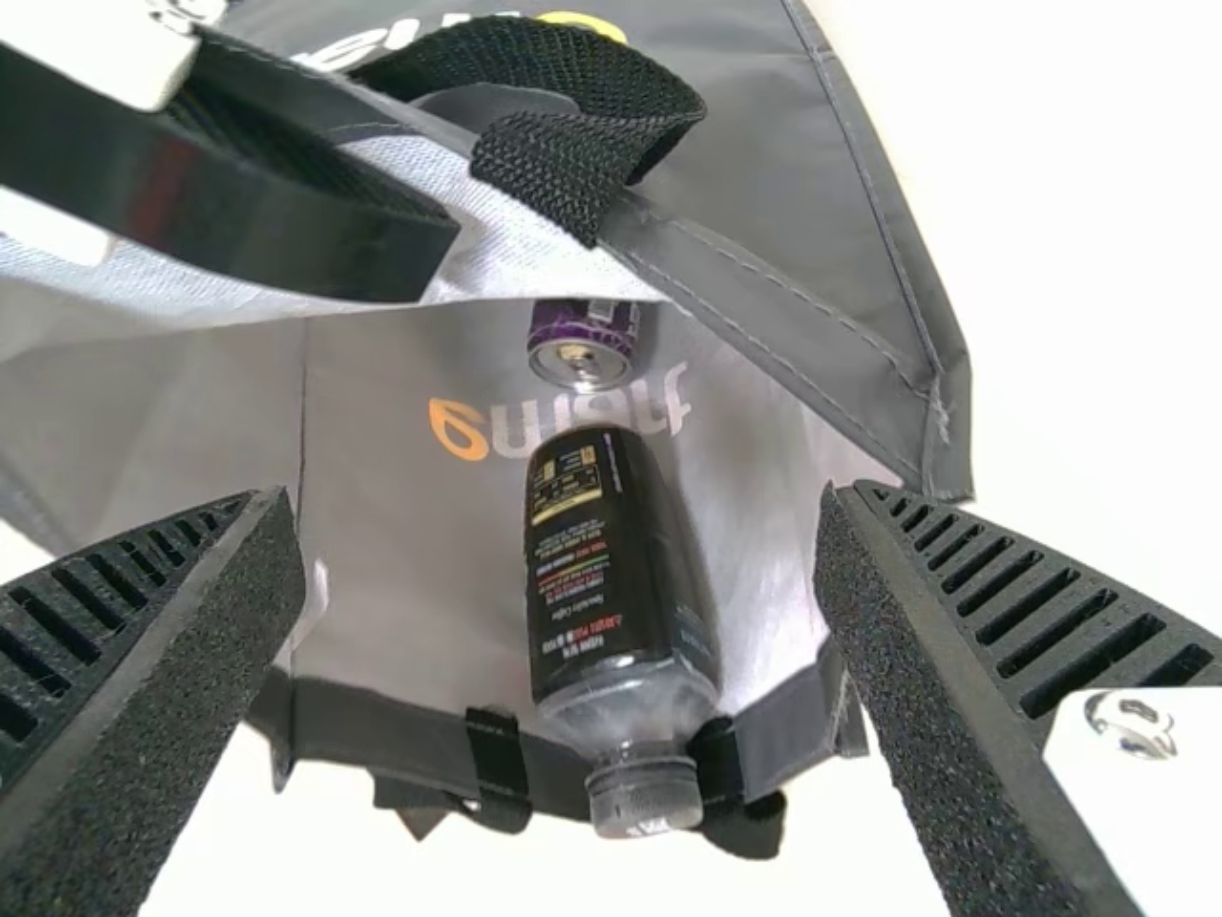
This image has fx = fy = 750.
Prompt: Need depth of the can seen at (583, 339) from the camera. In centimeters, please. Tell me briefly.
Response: The distance between the lens and the can seen at (583, 339) is 34.9 centimeters.

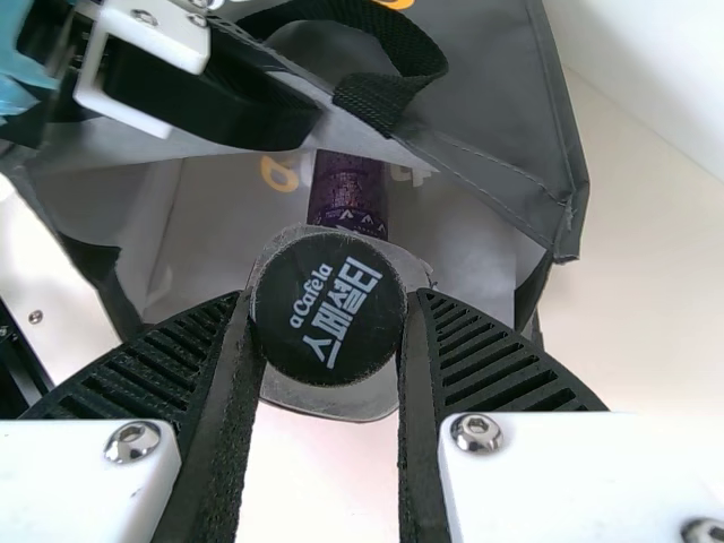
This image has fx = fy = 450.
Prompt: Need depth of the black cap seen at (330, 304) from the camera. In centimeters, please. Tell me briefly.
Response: The distance between the lens and the black cap seen at (330, 304) is 10.6 centimeters.

